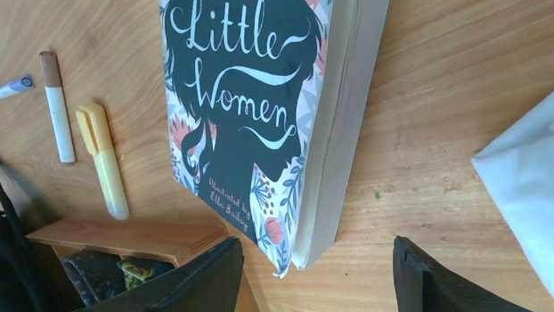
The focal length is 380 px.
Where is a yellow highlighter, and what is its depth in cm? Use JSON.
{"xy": [90, 114], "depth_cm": 32.4}
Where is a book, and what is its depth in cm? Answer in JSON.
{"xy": [265, 108], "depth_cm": 18.4}
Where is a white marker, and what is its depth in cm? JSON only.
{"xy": [53, 86], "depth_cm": 35.1}
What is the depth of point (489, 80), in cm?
15.7
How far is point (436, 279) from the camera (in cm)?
9.8
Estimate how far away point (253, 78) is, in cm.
18.3
